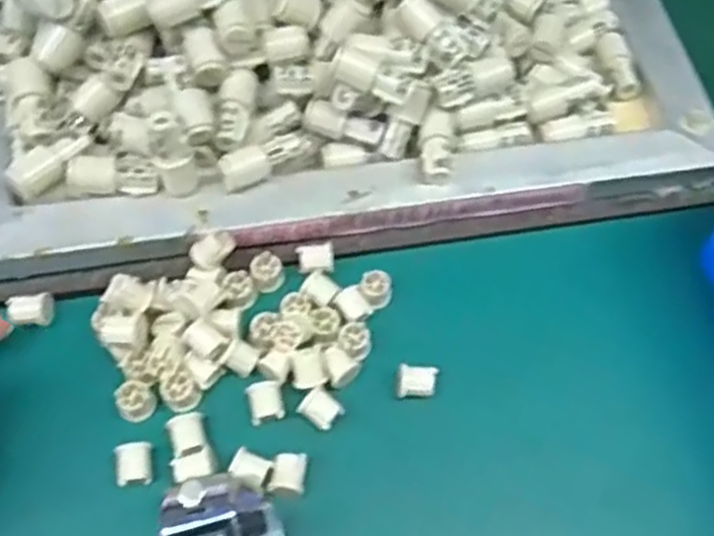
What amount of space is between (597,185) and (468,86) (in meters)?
0.09

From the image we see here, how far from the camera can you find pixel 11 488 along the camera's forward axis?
0.36 meters

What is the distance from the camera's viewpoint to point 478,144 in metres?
0.43

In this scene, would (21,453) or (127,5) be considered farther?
(127,5)

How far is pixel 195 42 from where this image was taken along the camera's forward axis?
1.310ft

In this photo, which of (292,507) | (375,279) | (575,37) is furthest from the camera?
(575,37)

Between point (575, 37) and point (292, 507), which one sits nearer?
point (292, 507)

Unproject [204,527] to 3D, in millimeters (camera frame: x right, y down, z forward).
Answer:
(-59, 101, 308)

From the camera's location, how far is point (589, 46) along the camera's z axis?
18.78 inches

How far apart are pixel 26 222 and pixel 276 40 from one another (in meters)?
0.15

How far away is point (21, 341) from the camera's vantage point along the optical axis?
38.6 cm

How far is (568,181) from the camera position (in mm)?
420

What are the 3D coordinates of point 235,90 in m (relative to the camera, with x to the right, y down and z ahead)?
(-0.063, -0.093, 0.410)

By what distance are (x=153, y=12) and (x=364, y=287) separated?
17.0 centimetres

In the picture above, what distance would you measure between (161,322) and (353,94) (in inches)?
5.88

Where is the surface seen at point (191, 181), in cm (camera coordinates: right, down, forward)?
(-8.5, -4.4, 40.4)

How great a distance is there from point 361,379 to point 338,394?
0.01m

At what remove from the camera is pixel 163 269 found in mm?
409

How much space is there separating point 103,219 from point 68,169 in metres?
0.03

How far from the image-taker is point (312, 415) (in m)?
0.37

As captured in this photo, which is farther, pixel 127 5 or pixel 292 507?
pixel 127 5

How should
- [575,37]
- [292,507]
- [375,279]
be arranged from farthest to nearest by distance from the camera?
1. [575,37]
2. [375,279]
3. [292,507]

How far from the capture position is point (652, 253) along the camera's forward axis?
1.381ft
